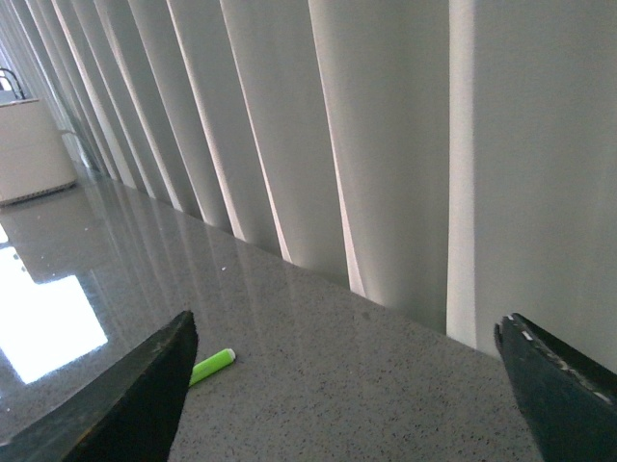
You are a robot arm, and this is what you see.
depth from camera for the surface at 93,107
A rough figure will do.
116 centimetres
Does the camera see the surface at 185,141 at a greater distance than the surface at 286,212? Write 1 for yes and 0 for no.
1
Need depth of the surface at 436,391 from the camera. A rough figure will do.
34 centimetres
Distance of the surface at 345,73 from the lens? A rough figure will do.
37 centimetres
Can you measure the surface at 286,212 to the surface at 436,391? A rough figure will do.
31 centimetres
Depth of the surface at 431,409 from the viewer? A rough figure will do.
32 centimetres
